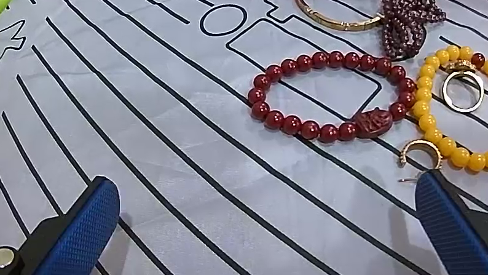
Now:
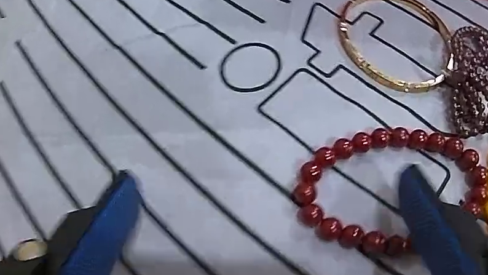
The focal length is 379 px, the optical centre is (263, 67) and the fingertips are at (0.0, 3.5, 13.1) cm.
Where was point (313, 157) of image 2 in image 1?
[263, 72]
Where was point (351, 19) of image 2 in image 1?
out of view
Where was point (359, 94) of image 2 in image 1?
[307, 33]
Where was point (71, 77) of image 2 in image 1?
[88, 36]
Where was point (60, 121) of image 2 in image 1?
[79, 65]
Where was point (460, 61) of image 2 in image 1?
[391, 5]
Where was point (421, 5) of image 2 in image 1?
out of view
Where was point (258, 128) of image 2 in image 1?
[226, 57]
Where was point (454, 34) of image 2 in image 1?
out of view
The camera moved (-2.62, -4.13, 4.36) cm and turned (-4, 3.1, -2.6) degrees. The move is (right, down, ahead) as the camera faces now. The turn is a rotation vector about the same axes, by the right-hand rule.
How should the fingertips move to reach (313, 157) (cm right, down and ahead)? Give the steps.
In image 1: (263, 72)
Lens distortion: small
Corrected for the turn = (263, 72) rotated by (4, -3.1, 2.6) degrees = (243, 45)
Shift in y = 45 - 157 = -112 px
Pixels from centre = 45 - 67 = -22 px
Depth = (focal length * move down - pixels from centre * move ahead) / shift = (379 * (-4.13) - (-22) * 4.36) / (-112) = (-1565.27 - (-95.92)) / (-112) = -1469.35 / (-112) = 13.1 cm
Right of the camera = (x - centre x) * depth / focal length = (313 - 263) * 13.1 / 379 = 1.7 cm
Down from the camera = (y - centre y) * depth / focal length = (157 - 67) * 13.1 / 379 = 3.1 cm
From the fingertips = (right, down, depth) - fingertips = (1.7, 3.1, 13.1) - (0.0, 3.5, 13.1) = (1.7, -0.4, 0.0) cm
Between the fingers? yes
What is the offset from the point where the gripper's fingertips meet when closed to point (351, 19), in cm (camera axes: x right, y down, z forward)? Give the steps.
In image 1: out of view, so can't triangulate
Depth: about 17.8 cm
Right of the camera = (x - centre x) * depth / focal length = (351 - 263) * 17.8 / 379 = 4.1 cm
Down from the camera = (y - centre y) * depth / focal length = (19 - 67) * 17.8 / 379 = -2.3 cm
From the fingertips = (right, down, depth) - fingertips = (4.1, -2.3, 17.8) - (0.0, 3.5, 13.1) = (4.1, -5.8, 4.7) cm
Between the fingers? no
